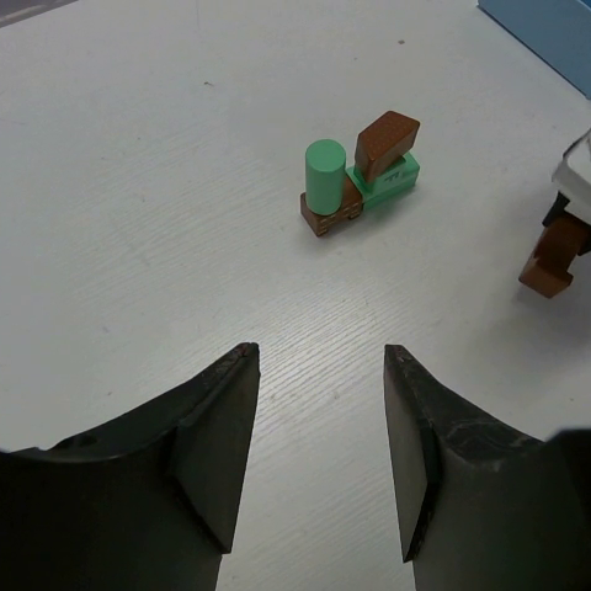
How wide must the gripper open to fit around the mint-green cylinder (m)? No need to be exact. about 0.03 m
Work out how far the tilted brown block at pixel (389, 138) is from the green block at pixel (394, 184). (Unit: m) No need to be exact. about 0.06 m
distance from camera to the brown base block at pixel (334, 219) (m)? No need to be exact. about 0.41 m
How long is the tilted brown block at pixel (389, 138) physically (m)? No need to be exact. about 0.05 m
